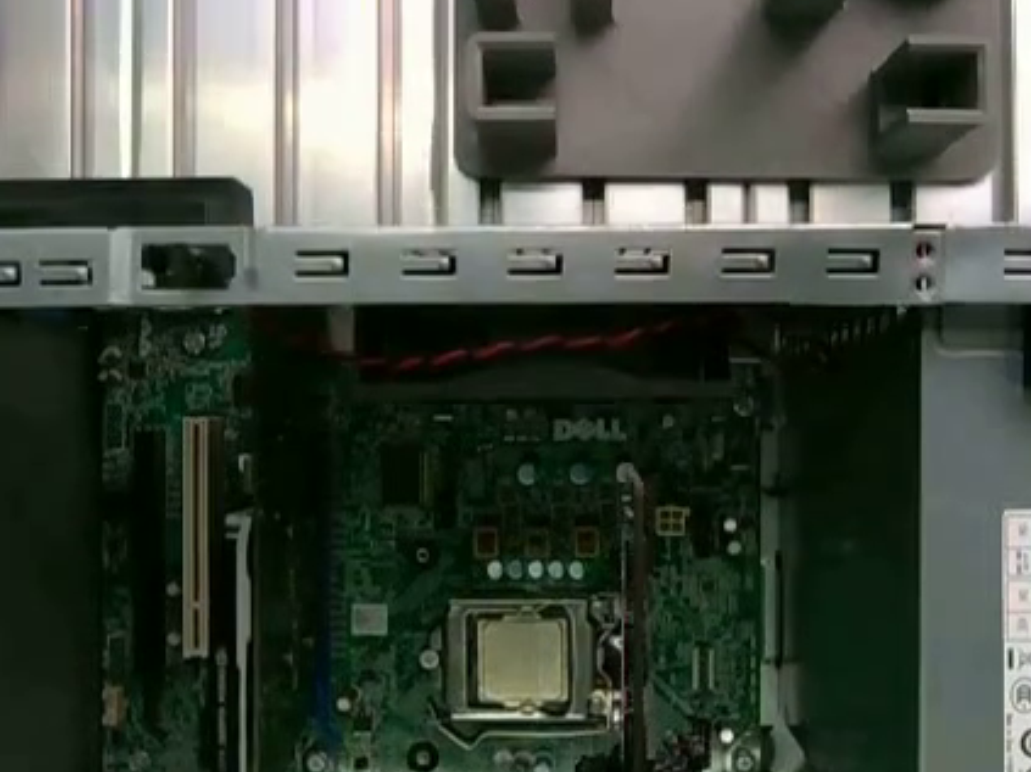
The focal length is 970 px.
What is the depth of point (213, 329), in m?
0.356
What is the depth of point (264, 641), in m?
0.290
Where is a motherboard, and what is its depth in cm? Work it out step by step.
Pixel: (393, 634)
Edges: (106, 628), (761, 628)
Apparent size = 761 − 106 = 655 px
Physical size ≈ 24.2 cm
Depth = focal length × physical size / apparent size = 970 × 24.2 / 655 = 35.8 cm
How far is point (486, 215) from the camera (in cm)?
36.8
